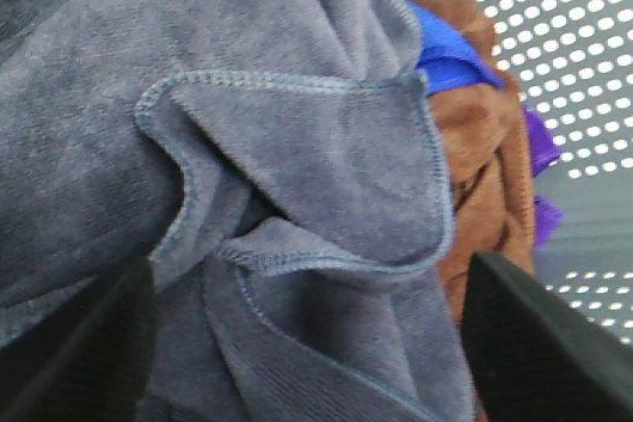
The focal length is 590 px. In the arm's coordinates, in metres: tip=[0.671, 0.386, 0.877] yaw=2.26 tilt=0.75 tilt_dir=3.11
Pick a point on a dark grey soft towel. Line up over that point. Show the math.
Dark grey soft towel: pixel (216, 109)
Spot straight below the gripper: (202, 281)
Offset right in the picture ≈ -0.001 m
Offset up in the picture ≈ 0.047 m
Picture right, in the arm's axes = (cos(yaw), sin(yaw)) = (cos(2.26), sin(2.26)) = (-0.636, 0.772)
Picture up, in the arm's axes = (-sin(yaw), cos(yaw)) = (-0.772, -0.636)
Move = offset right × picture right + offset up × picture up = -0.001 × (-0.636, 0.772) + 0.047 × (-0.772, -0.636) = (-0.036, -0.031) m
Target = tip + move = (0.671, 0.386) + (-0.036, -0.031) = (0.635, 0.355) m
Length of the move = √((-0.036)² + (-0.031)²) = 0.048 m
Lined up before the move (within 0.02 m)? 0.048 ≥ 0.02, so no
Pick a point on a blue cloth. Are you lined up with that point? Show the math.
Blue cloth: pixel (452, 66)
Spot straight below the gripper: (202, 281)
Offset right in the picture ≈ 0.113 m
Offset up in the picture ≈ 0.086 m
Picture right, in the arm's axes = (cos(yaw), sin(yaw)) = (cos(2.26), sin(2.26)) = (-0.636, 0.772)
Picture up, in the arm's axes = (-sin(yaw), cos(yaw)) = (-0.772, -0.636)
Move = offset right × picture right + offset up × picture up = 0.113 × (-0.636, 0.772) + 0.086 × (-0.772, -0.636) = (-0.138, 0.033) m
Target = tip + move = (0.671, 0.386) + (-0.138, 0.033) = (0.533, 0.419) m
Length of the move = √((-0.138)² + 0.033²) = 0.142 m
Lined up (within 0.02 m)? 0.142 ≥ 0.02, so no
